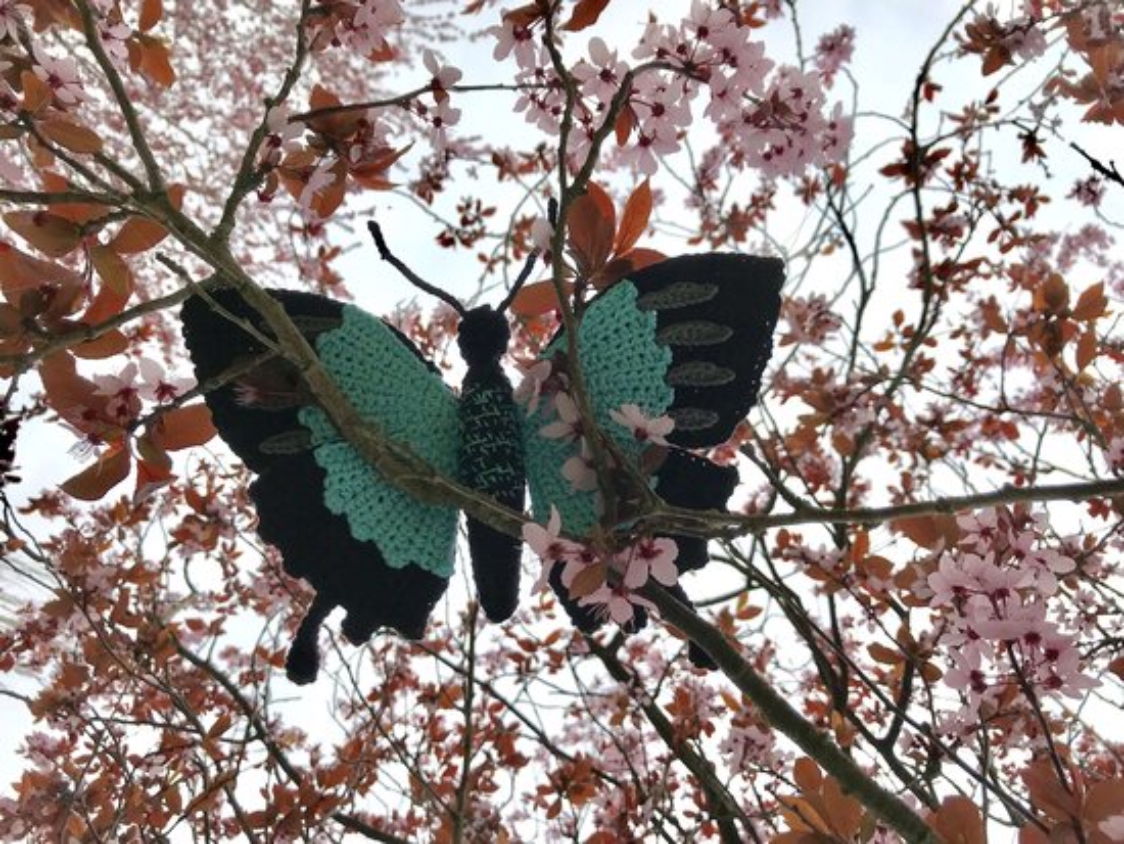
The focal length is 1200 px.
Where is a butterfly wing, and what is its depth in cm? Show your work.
Position in the image: (663, 372)
Endpoints: (556, 589), (736, 258)
Size in pixels = sqrt((736 - 556)^2 + (589 - 258)^2) = 377 px
Physical size: about 15.0 cm
Depth = focal length * physical size / size in pixels = 1200 * 15.0 / 377 = 47.7 cm
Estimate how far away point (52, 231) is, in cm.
43.5
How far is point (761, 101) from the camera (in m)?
0.567
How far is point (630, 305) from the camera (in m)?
0.475
